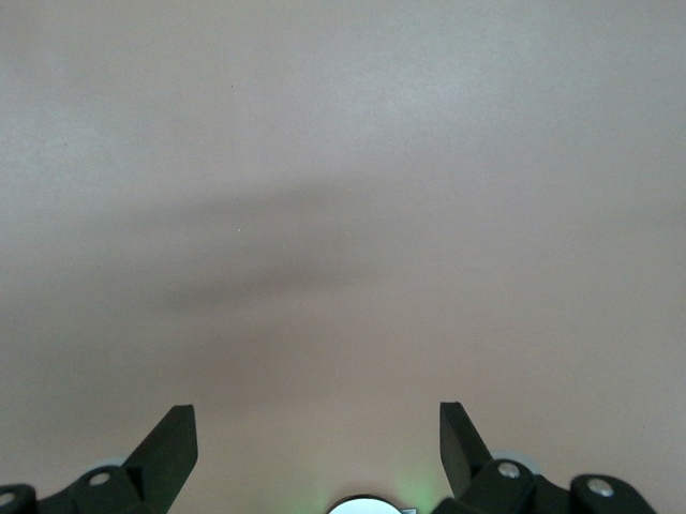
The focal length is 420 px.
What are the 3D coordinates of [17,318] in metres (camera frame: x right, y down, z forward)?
(-0.488, 0.089, 0.611)

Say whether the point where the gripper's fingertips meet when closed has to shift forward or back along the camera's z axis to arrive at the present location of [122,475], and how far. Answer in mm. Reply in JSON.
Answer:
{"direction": "back", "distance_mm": 58}

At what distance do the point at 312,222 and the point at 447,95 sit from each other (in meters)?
0.237

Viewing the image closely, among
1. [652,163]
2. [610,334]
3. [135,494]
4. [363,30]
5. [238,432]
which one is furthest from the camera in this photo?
[238,432]

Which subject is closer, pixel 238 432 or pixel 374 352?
pixel 374 352

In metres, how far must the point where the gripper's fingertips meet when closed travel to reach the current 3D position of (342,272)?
0.426

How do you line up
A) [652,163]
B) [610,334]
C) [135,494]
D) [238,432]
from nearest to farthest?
[135,494]
[652,163]
[610,334]
[238,432]

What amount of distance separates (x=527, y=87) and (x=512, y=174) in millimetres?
107

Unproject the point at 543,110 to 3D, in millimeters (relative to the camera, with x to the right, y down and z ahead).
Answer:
(251, -188, 522)

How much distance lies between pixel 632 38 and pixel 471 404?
0.539 metres

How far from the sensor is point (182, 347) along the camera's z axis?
0.623 meters

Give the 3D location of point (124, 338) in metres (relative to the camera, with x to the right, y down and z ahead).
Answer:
(-0.332, 0.121, 0.619)

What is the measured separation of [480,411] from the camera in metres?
0.652

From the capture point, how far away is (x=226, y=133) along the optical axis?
1.750 ft

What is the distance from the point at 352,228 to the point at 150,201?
0.276 metres

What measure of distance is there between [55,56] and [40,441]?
59.0 cm

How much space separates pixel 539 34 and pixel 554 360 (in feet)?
1.482

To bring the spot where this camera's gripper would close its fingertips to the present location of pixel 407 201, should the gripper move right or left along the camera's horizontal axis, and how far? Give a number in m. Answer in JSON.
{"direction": "right", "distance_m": 0.094}

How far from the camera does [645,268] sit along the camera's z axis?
581mm

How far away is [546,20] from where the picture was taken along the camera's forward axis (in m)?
0.492

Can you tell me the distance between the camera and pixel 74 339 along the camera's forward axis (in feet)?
2.036

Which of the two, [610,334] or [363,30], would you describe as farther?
[610,334]

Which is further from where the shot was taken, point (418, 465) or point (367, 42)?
point (418, 465)

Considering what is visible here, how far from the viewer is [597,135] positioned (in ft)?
1.736

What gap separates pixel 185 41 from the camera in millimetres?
502

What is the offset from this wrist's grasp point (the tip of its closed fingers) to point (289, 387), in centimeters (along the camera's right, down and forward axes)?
(-7.5, 13.9, 47.7)

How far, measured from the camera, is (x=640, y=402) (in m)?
0.644
